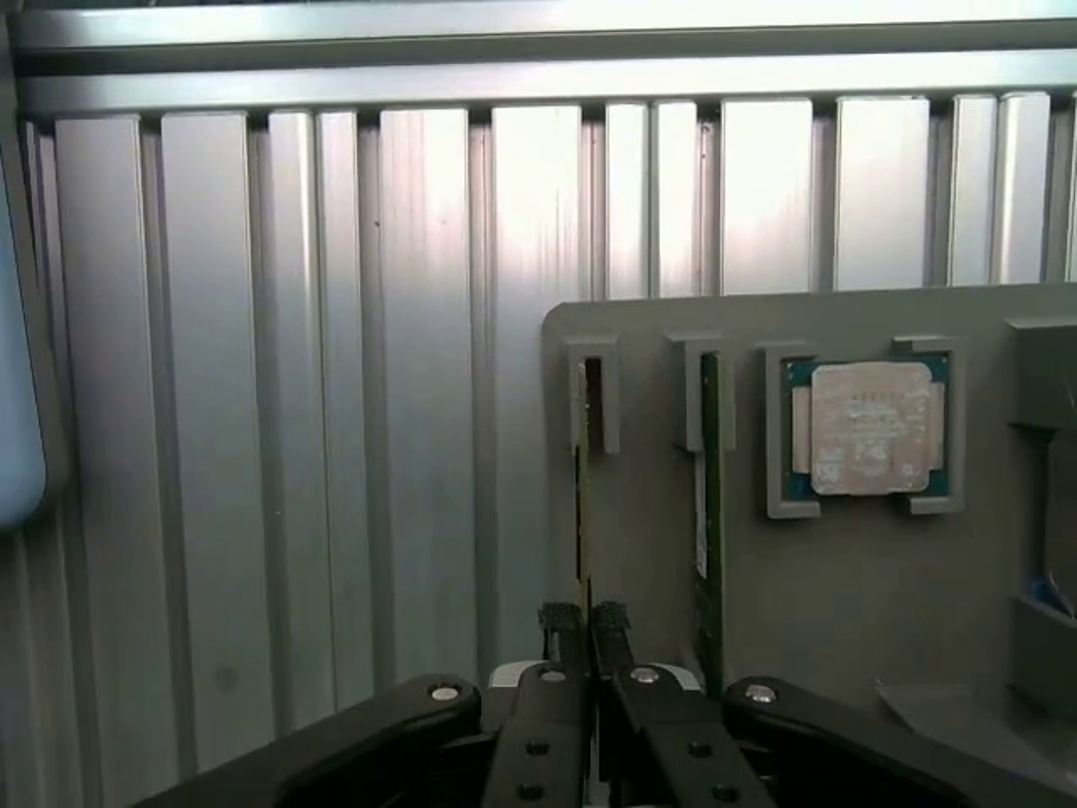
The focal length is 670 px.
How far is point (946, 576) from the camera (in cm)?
22.4
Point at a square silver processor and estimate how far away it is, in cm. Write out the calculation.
Location: (872, 430)
Endpoints: (875, 362), (875, 494)
Span in pixels = 494 − 362 = 132 px
Actual span ≈ 4.2 cm
Depth = focal length × actual span / span in pixels = 670 × 4.2 / 132 = 21.3 cm
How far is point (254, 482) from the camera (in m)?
0.242
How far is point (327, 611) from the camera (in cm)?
24.4
